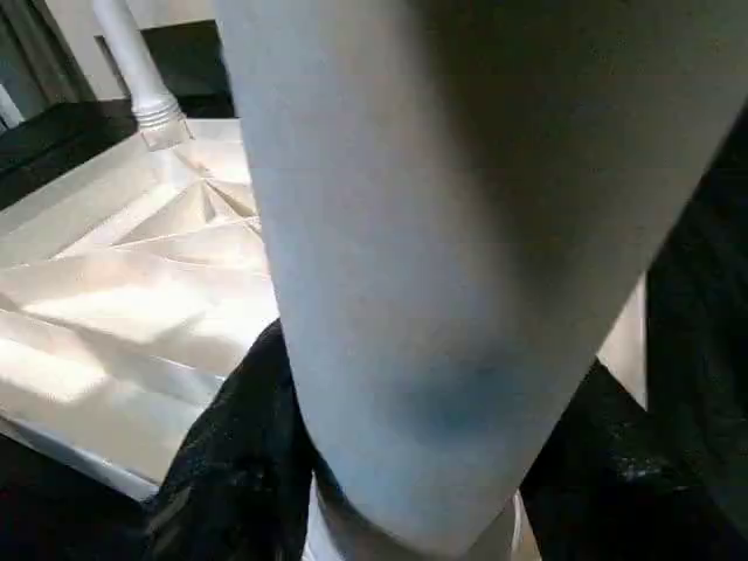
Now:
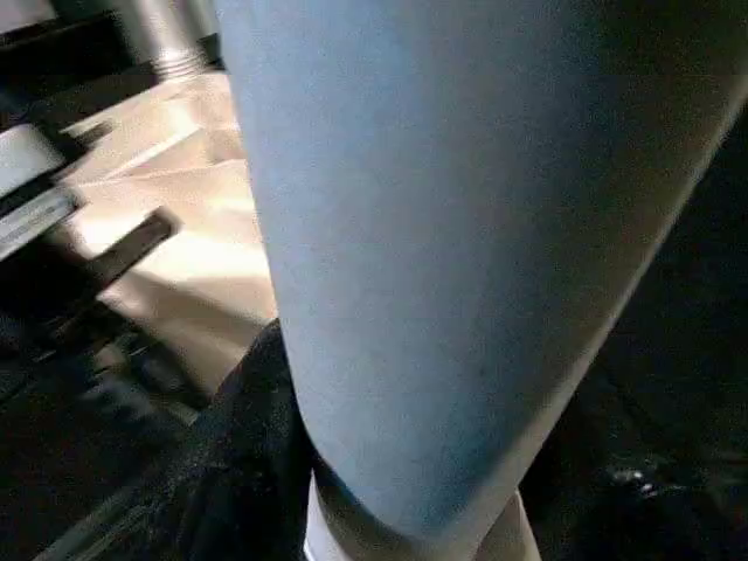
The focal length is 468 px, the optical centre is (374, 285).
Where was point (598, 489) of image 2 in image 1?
on the gripper
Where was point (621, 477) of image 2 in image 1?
on the gripper
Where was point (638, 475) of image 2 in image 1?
on the gripper
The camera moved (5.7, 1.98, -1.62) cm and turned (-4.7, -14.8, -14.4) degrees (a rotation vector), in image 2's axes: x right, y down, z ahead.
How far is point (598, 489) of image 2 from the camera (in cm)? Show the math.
In image 1: it moves with the camera, so can't triangulate
Estimated depth ≈ 6.7 cm
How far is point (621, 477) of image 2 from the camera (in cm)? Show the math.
In image 1: it moves with the camera, so can't triangulate
Estimated depth ≈ 6.5 cm
